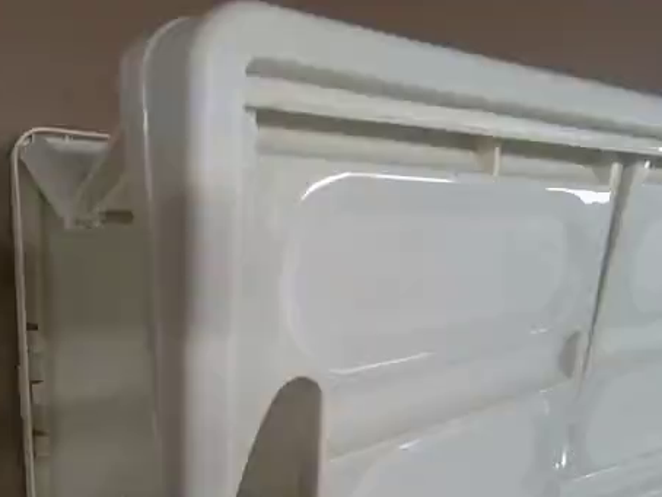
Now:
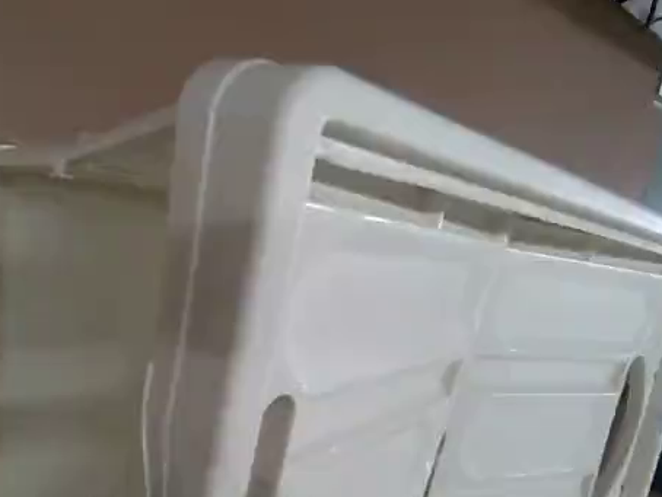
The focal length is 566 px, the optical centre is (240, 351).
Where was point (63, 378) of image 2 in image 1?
[118, 366]
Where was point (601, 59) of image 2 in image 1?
out of view
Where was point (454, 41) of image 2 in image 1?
out of view
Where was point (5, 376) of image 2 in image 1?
[59, 367]
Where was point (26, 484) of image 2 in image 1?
[87, 477]
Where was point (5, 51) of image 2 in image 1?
[40, 26]
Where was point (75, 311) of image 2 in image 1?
[127, 296]
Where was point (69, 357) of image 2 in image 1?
[123, 345]
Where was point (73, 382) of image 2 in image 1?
[129, 371]
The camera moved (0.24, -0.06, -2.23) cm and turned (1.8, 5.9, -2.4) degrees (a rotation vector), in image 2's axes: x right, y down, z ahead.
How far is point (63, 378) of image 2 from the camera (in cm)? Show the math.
Match in image 1: (118, 366)
Lens distortion: small
Corrected for the turn = (118, 366) rotated by (-1.8, -5.9, 2.4) degrees = (54, 378)
Shift in x = 54 − 63 = -9 px, too small to triangulate
Depth ≈ 35.7 cm
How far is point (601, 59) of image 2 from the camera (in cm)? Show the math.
Match in image 1: out of view, so can't triangulate
Depth ≈ 66.9 cm
